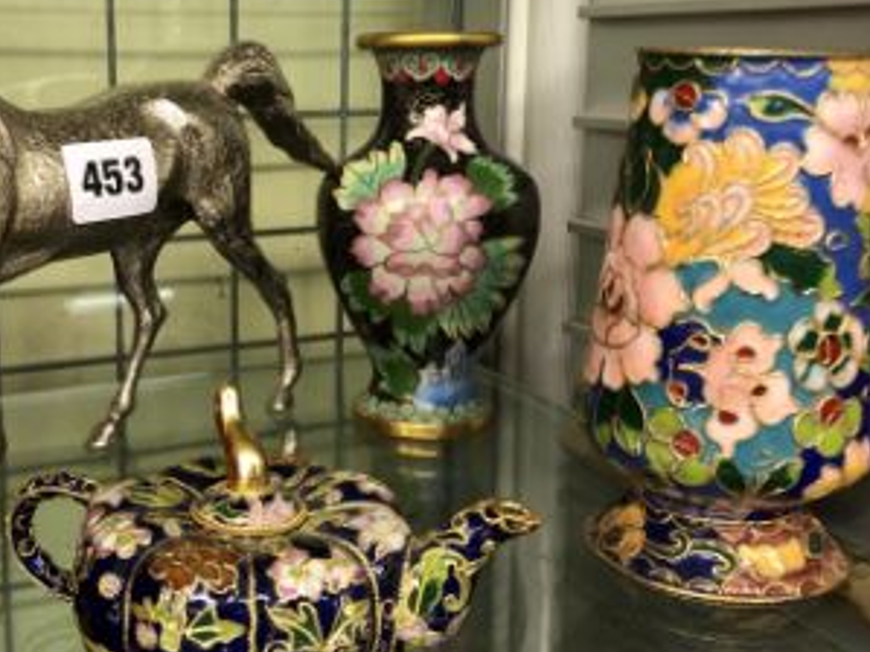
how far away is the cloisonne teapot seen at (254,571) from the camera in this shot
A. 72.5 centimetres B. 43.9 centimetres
B
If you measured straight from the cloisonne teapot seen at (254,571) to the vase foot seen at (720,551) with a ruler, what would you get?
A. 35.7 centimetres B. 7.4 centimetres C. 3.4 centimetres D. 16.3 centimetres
D
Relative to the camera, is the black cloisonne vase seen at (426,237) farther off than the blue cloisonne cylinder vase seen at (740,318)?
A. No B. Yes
B
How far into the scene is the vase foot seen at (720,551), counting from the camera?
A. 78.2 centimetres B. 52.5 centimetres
B
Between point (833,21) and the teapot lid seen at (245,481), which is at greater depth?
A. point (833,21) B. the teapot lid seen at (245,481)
A
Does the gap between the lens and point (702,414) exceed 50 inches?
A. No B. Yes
A
